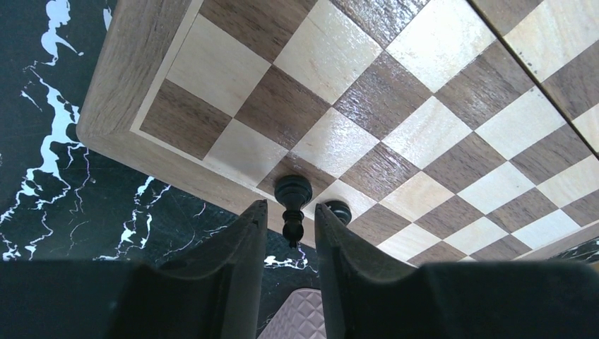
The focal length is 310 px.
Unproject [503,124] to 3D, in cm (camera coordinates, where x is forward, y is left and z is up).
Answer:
(13.7, -9.5, 2.2)

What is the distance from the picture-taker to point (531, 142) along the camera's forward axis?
0.144m

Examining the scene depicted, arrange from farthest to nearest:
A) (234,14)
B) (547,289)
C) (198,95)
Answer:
(198,95)
(234,14)
(547,289)

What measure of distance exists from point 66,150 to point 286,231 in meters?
0.134

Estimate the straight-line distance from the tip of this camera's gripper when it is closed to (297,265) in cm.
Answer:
12.2

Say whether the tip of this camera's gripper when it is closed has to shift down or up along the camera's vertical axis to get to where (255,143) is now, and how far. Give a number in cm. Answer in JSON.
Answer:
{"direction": "up", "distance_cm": 3.1}

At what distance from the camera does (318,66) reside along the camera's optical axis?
11.7cm

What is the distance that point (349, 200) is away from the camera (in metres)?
0.168

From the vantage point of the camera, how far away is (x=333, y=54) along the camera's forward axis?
4.50 inches

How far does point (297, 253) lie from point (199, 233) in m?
0.077

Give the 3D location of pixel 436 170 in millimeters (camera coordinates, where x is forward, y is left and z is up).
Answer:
(155, -72, 1)

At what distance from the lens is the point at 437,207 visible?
174mm

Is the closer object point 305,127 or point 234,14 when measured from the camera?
point 234,14

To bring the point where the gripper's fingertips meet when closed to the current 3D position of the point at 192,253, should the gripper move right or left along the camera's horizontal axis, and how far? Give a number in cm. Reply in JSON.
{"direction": "left", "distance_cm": 2.6}

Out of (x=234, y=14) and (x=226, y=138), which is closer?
(x=234, y=14)

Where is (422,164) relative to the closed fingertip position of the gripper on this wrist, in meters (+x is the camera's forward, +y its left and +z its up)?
(0.002, -0.066, 0.022)

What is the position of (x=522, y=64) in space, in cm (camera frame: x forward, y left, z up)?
(11.8, -9.0, 4.2)

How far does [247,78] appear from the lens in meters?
0.120

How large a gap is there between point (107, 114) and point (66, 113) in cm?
4.7

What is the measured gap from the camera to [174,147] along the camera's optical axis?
14.2 centimetres

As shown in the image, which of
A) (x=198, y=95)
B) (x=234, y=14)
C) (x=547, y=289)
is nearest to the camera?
(x=547, y=289)

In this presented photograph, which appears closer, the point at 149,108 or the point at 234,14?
the point at 234,14

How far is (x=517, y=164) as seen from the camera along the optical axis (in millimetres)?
154

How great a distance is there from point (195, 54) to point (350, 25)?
0.190ft

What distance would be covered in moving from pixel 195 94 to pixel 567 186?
19.8 centimetres

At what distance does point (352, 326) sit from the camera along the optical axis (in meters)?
0.062

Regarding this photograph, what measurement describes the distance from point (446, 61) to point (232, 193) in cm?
11.6
